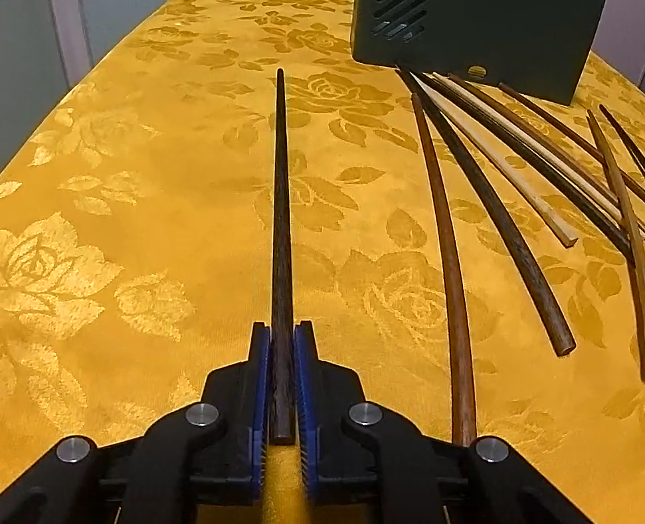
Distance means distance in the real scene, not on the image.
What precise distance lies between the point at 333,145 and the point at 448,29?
0.525 ft

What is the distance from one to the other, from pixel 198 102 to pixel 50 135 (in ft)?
0.32

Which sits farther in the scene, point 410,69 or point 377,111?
point 410,69

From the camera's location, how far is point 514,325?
0.15 meters

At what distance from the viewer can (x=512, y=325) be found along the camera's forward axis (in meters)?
0.15

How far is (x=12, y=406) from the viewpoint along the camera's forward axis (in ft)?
0.33

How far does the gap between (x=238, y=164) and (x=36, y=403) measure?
141mm

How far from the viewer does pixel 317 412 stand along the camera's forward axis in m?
0.08

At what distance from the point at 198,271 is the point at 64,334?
0.184 feet

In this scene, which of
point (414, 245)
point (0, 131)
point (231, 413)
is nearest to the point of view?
point (231, 413)

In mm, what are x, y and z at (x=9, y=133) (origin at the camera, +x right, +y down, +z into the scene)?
(-677, -274, 670)

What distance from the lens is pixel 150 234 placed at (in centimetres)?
15.9

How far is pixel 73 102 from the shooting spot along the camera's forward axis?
0.750 feet

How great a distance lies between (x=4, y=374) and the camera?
107mm

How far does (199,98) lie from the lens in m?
0.24

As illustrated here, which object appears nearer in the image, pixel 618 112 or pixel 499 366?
pixel 499 366

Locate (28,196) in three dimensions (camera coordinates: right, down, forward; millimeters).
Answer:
(-146, -31, 165)

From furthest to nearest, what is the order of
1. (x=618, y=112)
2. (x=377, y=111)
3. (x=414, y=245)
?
(x=618, y=112) → (x=377, y=111) → (x=414, y=245)

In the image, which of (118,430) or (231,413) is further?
(118,430)

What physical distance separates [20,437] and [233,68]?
268mm

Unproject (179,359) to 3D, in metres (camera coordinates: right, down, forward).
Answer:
(-0.046, 0.032, 0.125)

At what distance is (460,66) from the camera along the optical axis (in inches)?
11.58

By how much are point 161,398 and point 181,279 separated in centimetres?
4.8
